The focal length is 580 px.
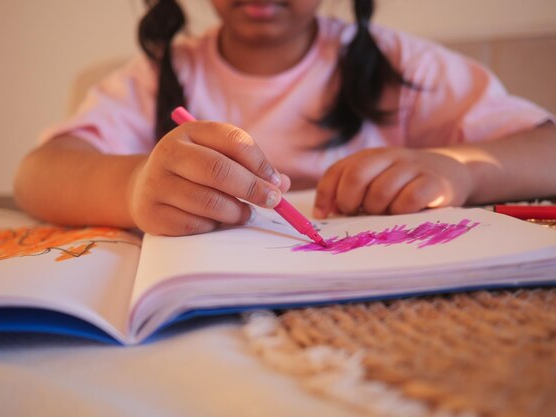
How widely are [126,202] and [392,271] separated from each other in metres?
0.27

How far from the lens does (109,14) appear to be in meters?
1.48

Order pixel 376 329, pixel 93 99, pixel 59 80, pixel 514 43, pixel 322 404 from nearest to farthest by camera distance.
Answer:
1. pixel 322 404
2. pixel 376 329
3. pixel 93 99
4. pixel 514 43
5. pixel 59 80

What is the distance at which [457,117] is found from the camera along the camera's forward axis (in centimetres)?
77

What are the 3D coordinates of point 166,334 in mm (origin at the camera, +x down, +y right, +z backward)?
(60, -53, -276)

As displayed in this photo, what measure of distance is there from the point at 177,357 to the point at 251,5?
0.58 metres

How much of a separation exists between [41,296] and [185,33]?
0.87 metres

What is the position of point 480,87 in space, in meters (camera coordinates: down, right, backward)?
(-0.16, 0.26, -0.77)

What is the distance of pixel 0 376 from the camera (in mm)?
242

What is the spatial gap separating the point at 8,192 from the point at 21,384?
1.45 meters

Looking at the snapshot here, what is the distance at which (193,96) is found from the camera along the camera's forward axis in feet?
2.84

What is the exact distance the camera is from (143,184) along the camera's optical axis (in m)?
0.40

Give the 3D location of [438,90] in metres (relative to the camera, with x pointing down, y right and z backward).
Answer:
(-0.16, 0.22, -0.80)

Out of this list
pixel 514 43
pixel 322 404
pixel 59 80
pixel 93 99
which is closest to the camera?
pixel 322 404

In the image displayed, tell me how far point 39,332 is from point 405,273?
18 centimetres

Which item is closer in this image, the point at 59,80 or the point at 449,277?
the point at 449,277

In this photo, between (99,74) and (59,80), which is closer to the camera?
(99,74)

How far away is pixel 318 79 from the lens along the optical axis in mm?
853

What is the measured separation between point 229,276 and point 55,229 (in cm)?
35

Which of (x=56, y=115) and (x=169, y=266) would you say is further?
(x=56, y=115)

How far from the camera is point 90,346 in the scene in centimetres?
27

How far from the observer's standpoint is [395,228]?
39 centimetres

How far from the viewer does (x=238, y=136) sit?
1.23 ft
